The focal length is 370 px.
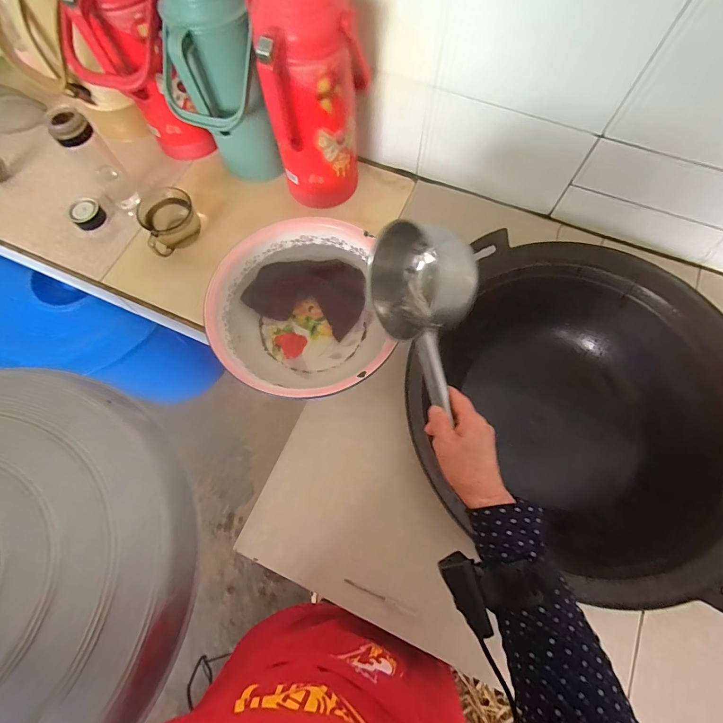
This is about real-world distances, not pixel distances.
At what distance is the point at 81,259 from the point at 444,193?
816 mm

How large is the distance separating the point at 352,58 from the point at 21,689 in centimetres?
94.5

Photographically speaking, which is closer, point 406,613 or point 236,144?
point 406,613

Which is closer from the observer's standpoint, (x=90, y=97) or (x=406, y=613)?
(x=406, y=613)

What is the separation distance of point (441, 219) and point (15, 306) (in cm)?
102.2

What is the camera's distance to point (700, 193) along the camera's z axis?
648mm

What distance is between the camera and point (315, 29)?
1.839ft

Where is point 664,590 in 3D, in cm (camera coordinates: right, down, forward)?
(43.8, 33.1, 53.5)

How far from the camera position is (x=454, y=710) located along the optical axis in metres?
0.51

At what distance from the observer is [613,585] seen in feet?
1.78

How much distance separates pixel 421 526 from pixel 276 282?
49.8 cm

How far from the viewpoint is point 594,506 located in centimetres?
74.9

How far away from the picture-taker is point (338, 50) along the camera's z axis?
60.8cm

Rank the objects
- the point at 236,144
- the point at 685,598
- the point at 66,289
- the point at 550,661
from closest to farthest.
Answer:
the point at 550,661 → the point at 685,598 → the point at 236,144 → the point at 66,289

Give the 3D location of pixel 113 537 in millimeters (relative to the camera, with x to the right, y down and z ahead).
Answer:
(-296, 210, 443)

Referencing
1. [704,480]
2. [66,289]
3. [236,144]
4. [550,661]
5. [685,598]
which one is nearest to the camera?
[550,661]

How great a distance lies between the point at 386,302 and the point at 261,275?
10.48 inches

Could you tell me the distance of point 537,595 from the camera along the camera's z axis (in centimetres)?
32.6

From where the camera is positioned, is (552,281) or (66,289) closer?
(552,281)

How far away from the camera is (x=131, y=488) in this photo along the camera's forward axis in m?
0.47

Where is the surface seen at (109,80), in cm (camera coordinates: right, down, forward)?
(-46.0, -51.4, 67.6)

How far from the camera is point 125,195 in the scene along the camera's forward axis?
81.3cm

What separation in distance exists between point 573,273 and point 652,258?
192mm
